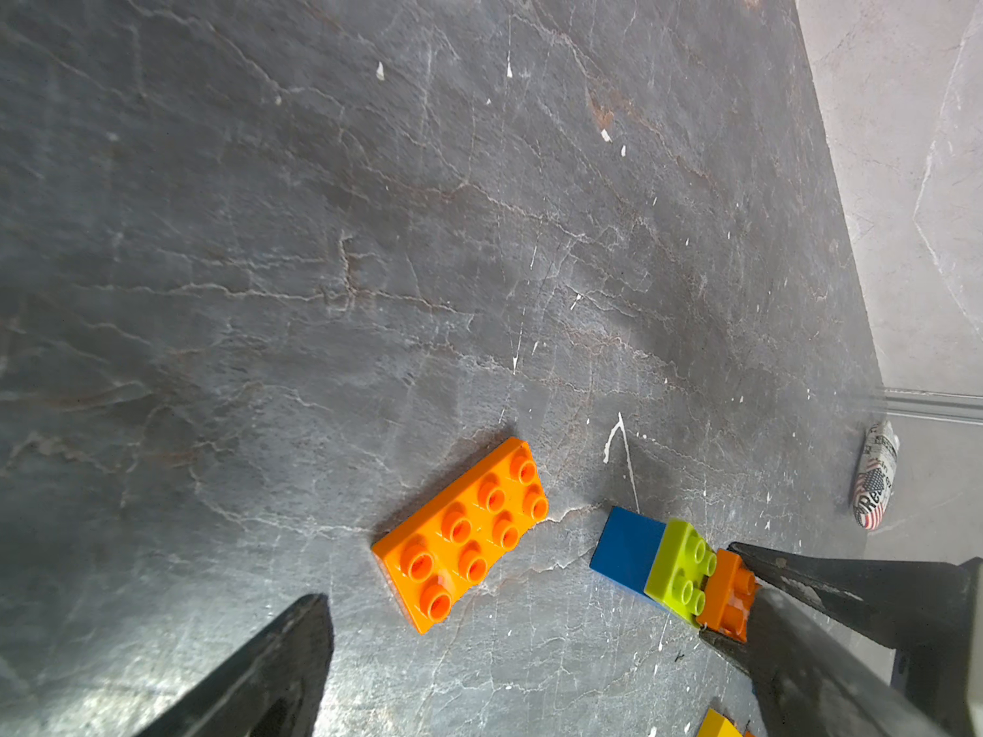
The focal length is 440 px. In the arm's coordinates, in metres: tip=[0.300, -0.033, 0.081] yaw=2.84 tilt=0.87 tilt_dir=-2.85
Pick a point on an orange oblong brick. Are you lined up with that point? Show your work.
Orange oblong brick: pixel (437, 556)
Going straight down, the gripper lands at: (406, 542)
Offset right in the image ~ 0.011 m
Offset up in the image ~ -0.007 m
Image right, in the arm's axes = (cos(yaw), sin(yaw)) = (cos(2.84), sin(2.84)) = (-0.955, 0.297)
Image up, in the arm's axes = (-sin(yaw), cos(yaw)) = (-0.297, -0.955)
Move = offset right * image right + offset up * image up = 0.011 * (-0.955, 0.297) + (-0.007) * (-0.297, -0.955) = (-0.008, 0.010) m
Target = tip + move = (0.300, -0.033) + (-0.008, 0.010) = (0.292, -0.023) m
Distance to move = sqrt((-0.008)**2 + 0.010**2) = 0.013 m
Lined up (within 0.02 m)? 0.013 < 0.02, so yes
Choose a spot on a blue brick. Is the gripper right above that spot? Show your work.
Blue brick: pixel (628, 545)
Going straight down, the gripper lands at: (406, 542)
Offset right in the image ~ 0.111 m
Offset up in the image ~ -0.030 m
Image right, in the arm's axes = (cos(yaw), sin(yaw)) = (cos(2.84), sin(2.84)) = (-0.955, 0.297)
Image up, in the arm's axes = (-sin(yaw), cos(yaw)) = (-0.297, -0.955)
Move = offset right * image right + offset up * image up = 0.111 * (-0.955, 0.297) + (-0.030) * (-0.297, -0.955) = (-0.097, 0.062) m
Target = tip + move = (0.300, -0.033) + (-0.097, 0.062) = (0.203, 0.029) m
Distance to move = sqrt((-0.097)**2 + 0.062**2) = 0.115 m
Lined up (within 0.02 m)? 0.115 >= 0.02, so no
